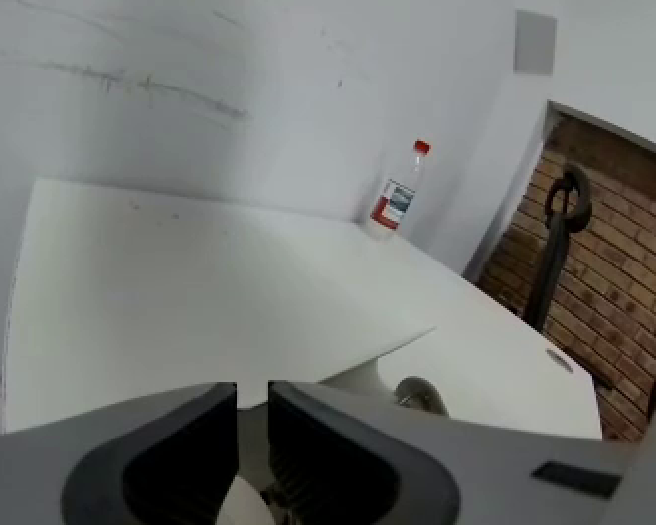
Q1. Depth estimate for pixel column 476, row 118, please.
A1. Estimated at 38.1 in.

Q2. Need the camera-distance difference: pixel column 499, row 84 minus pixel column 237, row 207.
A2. 21.2 in farther.

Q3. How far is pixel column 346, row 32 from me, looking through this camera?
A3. Maybe 17.4 in.

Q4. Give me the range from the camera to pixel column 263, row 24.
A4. The camera is 13.4 in from pixel column 263, row 24.

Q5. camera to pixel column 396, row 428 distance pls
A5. 3.1 in from the camera.

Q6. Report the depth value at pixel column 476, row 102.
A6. 36.1 in from the camera.

